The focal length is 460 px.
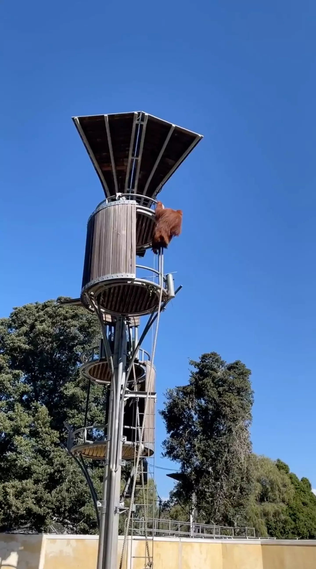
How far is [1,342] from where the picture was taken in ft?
83.9

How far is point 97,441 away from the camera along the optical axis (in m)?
12.6

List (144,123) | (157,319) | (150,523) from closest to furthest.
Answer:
1. (157,319)
2. (144,123)
3. (150,523)

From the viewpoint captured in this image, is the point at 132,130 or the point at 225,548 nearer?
the point at 132,130

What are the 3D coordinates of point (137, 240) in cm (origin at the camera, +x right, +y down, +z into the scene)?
(-65, -138, 1427)

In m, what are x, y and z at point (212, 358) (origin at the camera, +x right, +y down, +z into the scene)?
(3.42, 4.62, 28.77)

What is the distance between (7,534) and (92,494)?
5.11m

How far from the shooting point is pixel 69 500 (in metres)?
21.1

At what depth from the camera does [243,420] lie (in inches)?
1048

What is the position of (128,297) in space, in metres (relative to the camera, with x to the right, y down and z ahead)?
(-0.78, 0.36, 12.38)

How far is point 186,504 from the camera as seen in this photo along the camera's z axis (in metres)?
26.5

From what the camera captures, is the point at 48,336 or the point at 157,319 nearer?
the point at 157,319

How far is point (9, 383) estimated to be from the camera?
2352cm

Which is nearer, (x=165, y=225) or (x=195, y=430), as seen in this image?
(x=165, y=225)

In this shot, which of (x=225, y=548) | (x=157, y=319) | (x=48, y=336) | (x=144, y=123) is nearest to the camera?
(x=157, y=319)

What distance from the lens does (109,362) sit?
11.8 metres

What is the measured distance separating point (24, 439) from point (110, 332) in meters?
11.1

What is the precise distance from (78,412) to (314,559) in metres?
12.8

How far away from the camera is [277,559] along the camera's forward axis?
53.3ft

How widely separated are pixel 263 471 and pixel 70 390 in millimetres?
17724

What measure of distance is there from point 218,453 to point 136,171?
1780cm

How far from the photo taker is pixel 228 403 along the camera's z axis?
26547 millimetres

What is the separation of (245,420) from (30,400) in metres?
12.2
